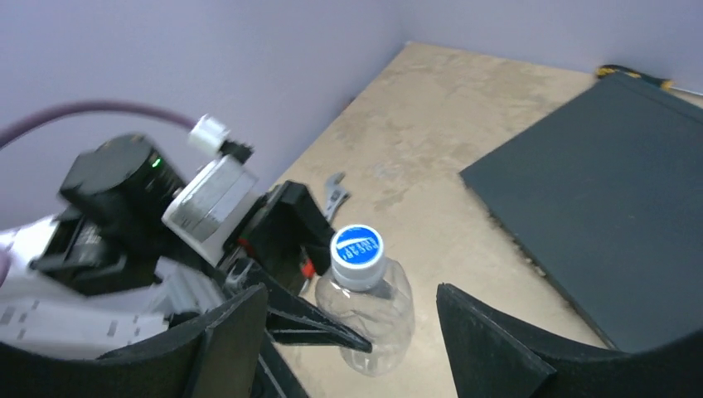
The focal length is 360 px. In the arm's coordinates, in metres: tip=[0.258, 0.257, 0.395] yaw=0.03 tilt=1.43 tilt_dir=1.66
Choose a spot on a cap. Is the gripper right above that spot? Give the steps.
Cap: at (358, 247)
Going straight down, the gripper lands: below the image
Error right in the image ≈ -0.010 m
Error up in the image ≈ 0.041 m
Image right, in the arm's axes = (cos(yaw), sin(yaw)) = (cos(0.03), sin(0.03)) = (1.000, 0.030)
Image up, in the arm's axes = (-sin(yaw), cos(yaw)) = (-0.030, 1.000)
Move = error right · image right + error up · image up = -0.010 · (1.000, 0.030) + 0.041 · (-0.030, 1.000) = (-0.011, 0.041) m
Target = tip + move = (0.258, 0.257) + (-0.011, 0.041) = (0.247, 0.298) m
Distance to move = √((-0.011)² + 0.041²) = 0.042 m
Lined up (within 0.02 m)? 0.042 ≥ 0.02, so no
